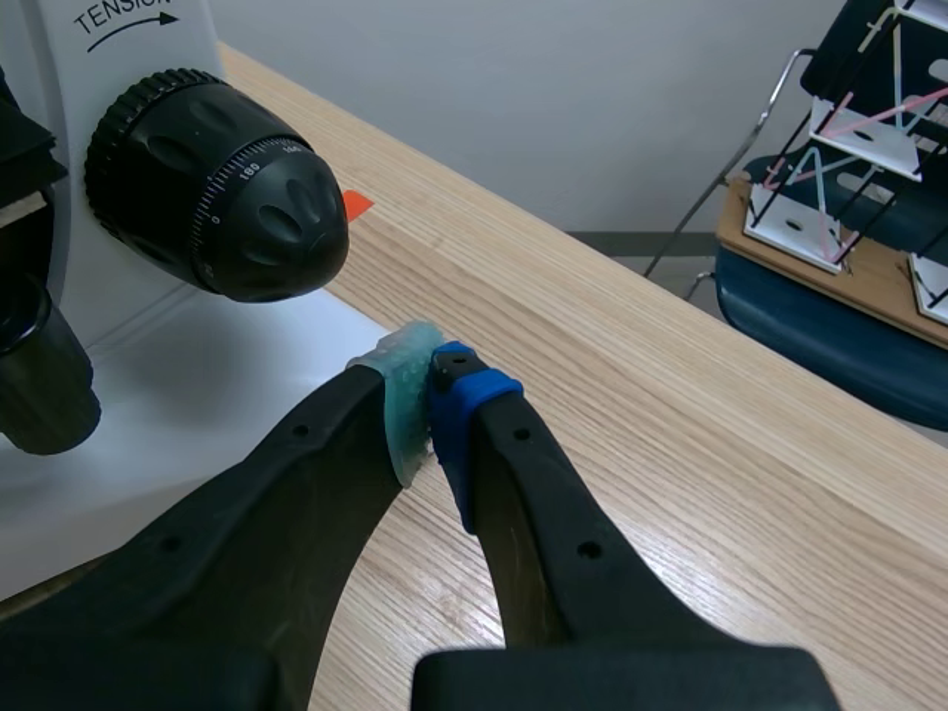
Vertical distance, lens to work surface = 24.5 cm
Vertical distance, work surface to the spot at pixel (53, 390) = 11.1 cm
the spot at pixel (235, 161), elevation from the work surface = 14.6 cm
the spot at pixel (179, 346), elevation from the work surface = 6.3 cm
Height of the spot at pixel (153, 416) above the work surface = 5.9 cm
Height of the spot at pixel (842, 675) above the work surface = 0.0 cm
